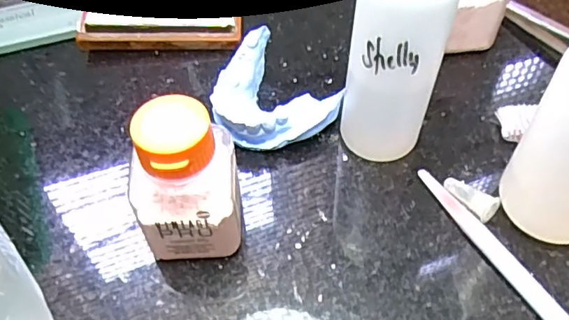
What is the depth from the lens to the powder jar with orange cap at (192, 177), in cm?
22.2
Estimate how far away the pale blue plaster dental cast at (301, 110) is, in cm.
28.4
